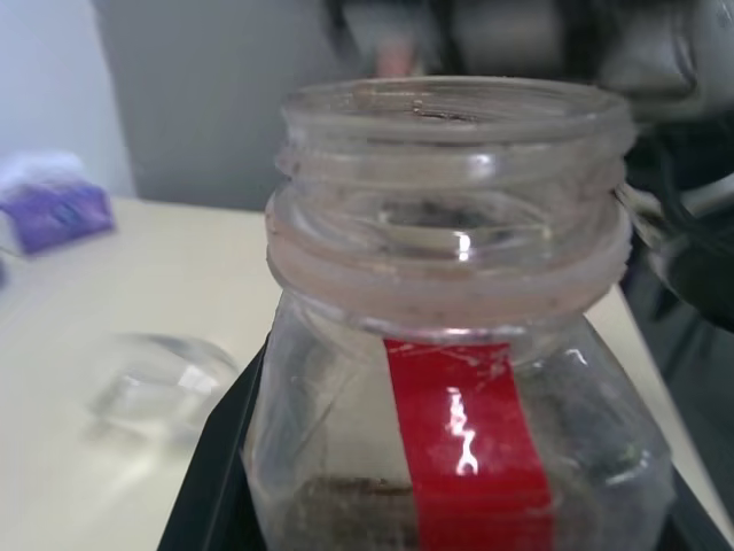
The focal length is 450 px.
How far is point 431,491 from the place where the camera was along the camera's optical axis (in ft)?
0.205

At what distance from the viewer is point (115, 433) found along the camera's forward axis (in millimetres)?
284

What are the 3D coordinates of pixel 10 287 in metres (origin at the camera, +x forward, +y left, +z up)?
(0.468, 0.375, -0.011)

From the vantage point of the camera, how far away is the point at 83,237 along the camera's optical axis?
574 mm

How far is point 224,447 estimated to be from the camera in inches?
2.56

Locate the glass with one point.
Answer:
[162, 385]

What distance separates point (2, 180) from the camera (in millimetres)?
533

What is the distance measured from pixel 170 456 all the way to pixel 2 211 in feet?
1.405

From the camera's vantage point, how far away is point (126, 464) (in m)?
0.264

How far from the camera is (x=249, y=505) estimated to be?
0.198 ft

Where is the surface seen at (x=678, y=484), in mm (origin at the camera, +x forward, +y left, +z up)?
(68, -48, -32)

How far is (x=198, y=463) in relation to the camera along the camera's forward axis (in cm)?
6.4
